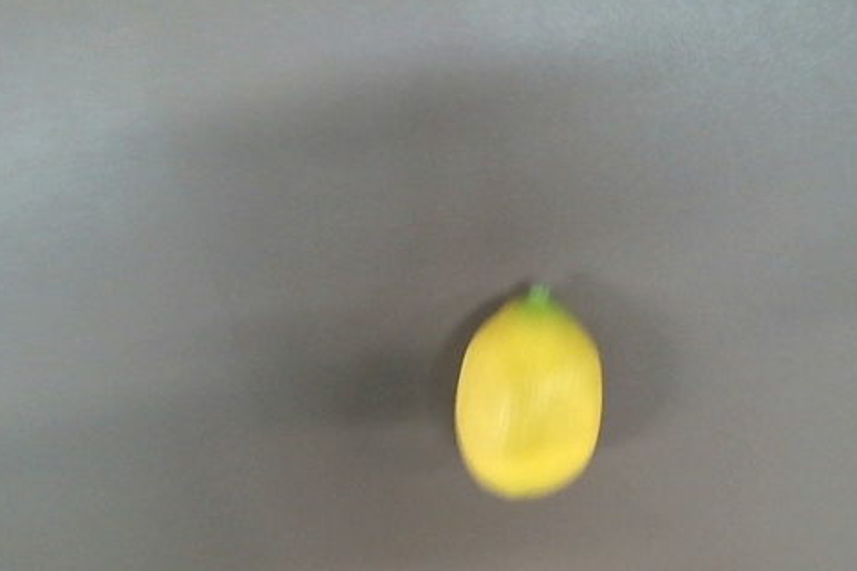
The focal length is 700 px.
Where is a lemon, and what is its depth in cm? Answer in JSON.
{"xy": [530, 373], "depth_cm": 27.4}
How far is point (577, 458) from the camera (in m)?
0.288
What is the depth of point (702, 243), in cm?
29.7
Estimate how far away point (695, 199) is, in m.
0.290
